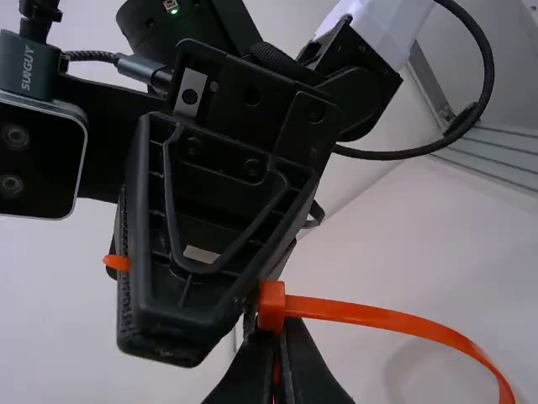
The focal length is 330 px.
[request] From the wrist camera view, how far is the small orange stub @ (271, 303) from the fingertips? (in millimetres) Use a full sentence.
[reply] The gap between the jaw tips and the small orange stub @ (271, 303) is about 20 millimetres.
